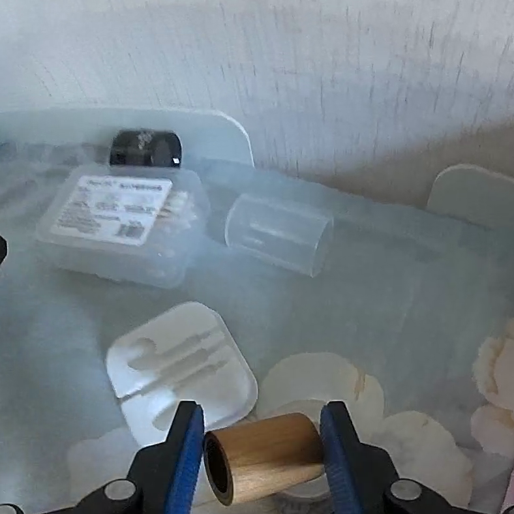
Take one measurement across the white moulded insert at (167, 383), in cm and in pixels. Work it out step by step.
Actual size ≈ 5.5 cm
Edges: (120, 407), (238, 348)
Apparent size = √((238 - 120)² + (407 - 348)²) = 132 px
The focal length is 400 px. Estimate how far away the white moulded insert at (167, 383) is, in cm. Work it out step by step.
Depth = focal length × actual size / apparent size = 400 × 5.5 / 132 = 16.7 cm
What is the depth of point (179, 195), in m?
0.175
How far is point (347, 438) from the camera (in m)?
0.095
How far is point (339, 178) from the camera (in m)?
0.188
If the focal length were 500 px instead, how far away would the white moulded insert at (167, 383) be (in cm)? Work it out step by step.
Depth = focal length × actual size / apparent size = 500 × 5.5 / 132 = 20.8 cm
